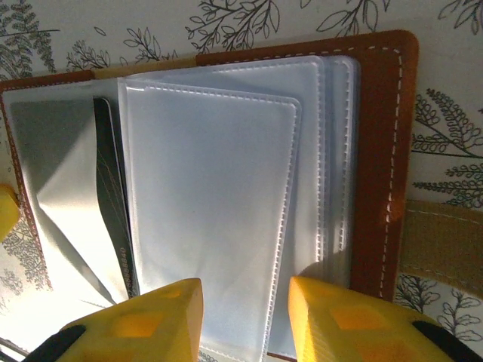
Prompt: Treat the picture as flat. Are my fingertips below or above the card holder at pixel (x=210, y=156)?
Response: below

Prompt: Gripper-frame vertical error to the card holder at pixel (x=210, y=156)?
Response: up: 41 mm

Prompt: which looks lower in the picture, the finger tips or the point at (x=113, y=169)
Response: the finger tips

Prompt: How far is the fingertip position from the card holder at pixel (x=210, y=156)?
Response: ~45 mm

